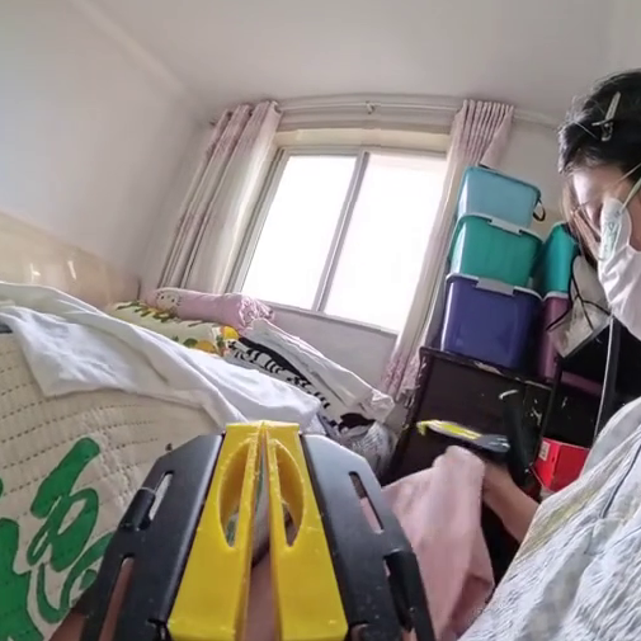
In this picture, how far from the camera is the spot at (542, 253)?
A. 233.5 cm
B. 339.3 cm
A
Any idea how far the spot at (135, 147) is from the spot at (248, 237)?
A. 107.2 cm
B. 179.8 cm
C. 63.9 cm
B
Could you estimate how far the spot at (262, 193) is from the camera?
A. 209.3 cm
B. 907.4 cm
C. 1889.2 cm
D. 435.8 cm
D
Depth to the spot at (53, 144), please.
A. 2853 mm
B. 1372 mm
A
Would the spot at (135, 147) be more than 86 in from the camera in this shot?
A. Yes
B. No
A
